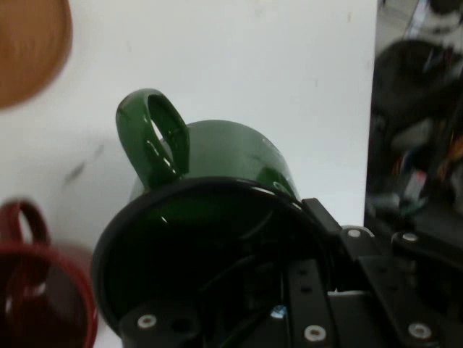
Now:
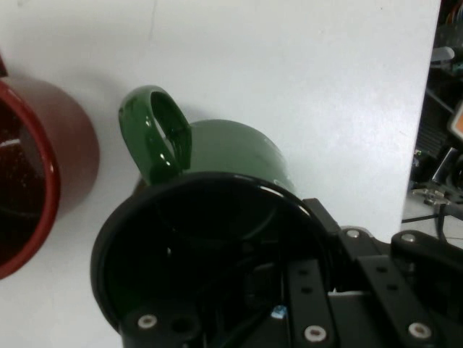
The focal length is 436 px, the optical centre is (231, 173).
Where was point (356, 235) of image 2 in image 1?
on the gripper
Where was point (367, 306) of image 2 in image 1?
on the gripper
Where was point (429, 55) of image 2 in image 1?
[361, 221]
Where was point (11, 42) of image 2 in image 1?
[54, 216]
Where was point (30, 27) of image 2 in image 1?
[69, 206]
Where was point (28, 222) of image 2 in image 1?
out of view
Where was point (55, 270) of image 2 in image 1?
out of view
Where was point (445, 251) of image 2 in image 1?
on the gripper
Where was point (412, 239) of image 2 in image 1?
on the gripper
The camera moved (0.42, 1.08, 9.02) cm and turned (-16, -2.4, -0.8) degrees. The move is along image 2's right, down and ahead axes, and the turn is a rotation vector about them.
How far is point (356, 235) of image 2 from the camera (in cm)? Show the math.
Same point in image 1: it moves with the camera, so can't triangulate
Depth ~ 15.2 cm
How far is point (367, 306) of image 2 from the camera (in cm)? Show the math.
Same point in image 1: it moves with the camera, so can't triangulate
Depth ~ 11.2 cm
